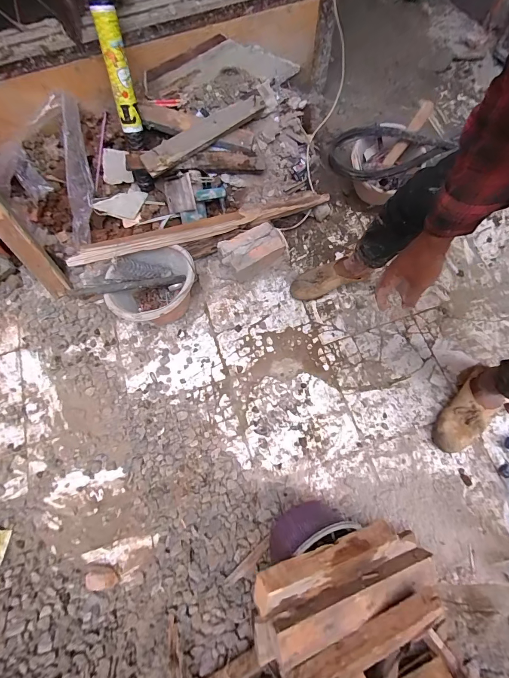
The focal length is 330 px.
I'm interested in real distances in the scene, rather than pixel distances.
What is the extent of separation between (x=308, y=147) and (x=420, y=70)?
0.730 m

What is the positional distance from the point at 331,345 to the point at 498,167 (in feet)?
2.338

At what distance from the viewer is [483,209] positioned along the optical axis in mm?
395

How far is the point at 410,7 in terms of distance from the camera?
1428 millimetres

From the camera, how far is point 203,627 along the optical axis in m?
0.798

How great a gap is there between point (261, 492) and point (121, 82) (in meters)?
1.215

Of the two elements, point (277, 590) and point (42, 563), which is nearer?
point (277, 590)

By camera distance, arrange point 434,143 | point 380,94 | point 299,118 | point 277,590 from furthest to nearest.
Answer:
point 380,94 → point 299,118 → point 434,143 → point 277,590

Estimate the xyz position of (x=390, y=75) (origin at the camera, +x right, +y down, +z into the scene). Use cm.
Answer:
(58.9, -115.2, 129.3)

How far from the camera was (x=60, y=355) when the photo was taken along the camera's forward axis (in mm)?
1067

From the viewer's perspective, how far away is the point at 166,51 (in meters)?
0.930

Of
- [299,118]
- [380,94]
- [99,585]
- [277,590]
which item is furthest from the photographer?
[380,94]

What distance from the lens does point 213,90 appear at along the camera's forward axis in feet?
3.371

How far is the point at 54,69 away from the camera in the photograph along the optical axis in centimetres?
90.6

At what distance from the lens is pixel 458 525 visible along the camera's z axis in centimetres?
89.3

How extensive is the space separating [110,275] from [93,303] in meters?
0.214

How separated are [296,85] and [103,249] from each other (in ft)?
3.174

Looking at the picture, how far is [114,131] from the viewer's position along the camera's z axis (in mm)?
1034

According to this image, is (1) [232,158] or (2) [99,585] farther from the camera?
(1) [232,158]

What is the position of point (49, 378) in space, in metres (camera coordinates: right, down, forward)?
(-0.652, 0.118, 1.059)

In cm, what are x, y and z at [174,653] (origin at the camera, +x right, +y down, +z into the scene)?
(-16.9, 65.6, 76.6)

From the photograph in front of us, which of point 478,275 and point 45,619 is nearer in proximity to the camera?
point 45,619

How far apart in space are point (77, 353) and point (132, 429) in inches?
12.59
